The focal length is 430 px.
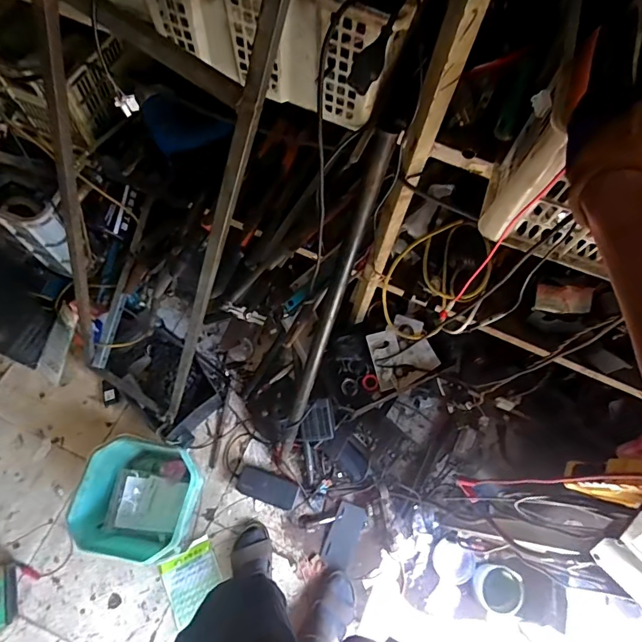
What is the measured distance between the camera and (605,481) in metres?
0.481

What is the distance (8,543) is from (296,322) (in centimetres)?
107.0

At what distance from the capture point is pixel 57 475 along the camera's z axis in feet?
4.230

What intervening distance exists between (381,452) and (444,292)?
52.4 cm

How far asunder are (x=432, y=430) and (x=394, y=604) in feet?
1.632

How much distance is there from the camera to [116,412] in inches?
54.10

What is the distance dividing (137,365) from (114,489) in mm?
378

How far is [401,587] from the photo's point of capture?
1238 millimetres

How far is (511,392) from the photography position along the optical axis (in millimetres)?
1276

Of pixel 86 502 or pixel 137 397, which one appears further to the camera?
pixel 137 397

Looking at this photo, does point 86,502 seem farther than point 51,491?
No

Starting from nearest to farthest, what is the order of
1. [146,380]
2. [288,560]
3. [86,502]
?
1. [86,502]
2. [288,560]
3. [146,380]

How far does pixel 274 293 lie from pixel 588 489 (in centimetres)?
99.0

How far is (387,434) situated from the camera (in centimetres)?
124.9

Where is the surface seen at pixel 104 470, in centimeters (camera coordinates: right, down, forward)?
(-57.3, 39.6, 114.7)

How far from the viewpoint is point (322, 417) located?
116.9cm

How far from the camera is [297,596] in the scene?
47.34 inches

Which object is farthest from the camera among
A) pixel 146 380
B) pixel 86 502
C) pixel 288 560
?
pixel 146 380

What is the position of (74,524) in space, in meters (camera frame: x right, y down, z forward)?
(-0.619, 0.511, 1.091)

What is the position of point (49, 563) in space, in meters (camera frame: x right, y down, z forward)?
(-0.760, 0.678, 1.214)

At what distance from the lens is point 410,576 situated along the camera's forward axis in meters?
1.241

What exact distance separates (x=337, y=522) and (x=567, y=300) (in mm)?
874
